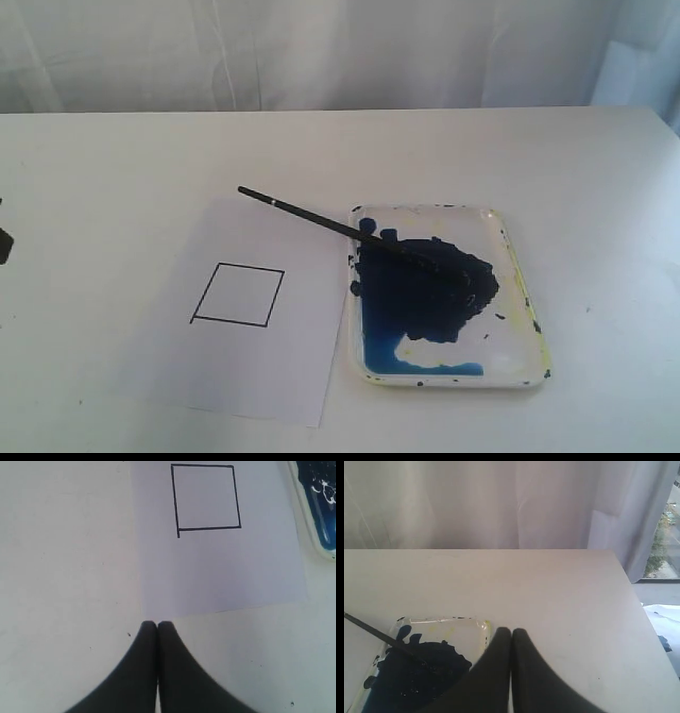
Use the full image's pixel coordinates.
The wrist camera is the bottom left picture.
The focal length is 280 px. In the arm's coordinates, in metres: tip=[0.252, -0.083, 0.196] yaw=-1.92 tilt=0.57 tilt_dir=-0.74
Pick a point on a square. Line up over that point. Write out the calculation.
Square: at (206, 498)
Going straight down, the gripper lands at: (113, 625)
Gap right in the picture ~ 0.104 m
Gap up in the picture ~ 0.147 m
Picture right, in the arm's axes = (cos(yaw), sin(yaw)) = (cos(-1.92), sin(-1.92)) = (-0.342, -0.940)
Picture up, in the arm's axes = (-sin(yaw), cos(yaw)) = (0.940, -0.342)
Move = gap right * picture right + gap up * picture up = 0.104 * (-0.342, -0.940) + 0.147 * (0.940, -0.342) = (0.103, -0.148) m
Goal = tip + move = (0.252, -0.083) + (0.103, -0.148) = (0.355, -0.231) m
Distance to move = sqrt(0.103**2 + (-0.148)**2) = 0.180 m
Lined up already (within 0.02 m)? 0.180 >= 0.02, so no
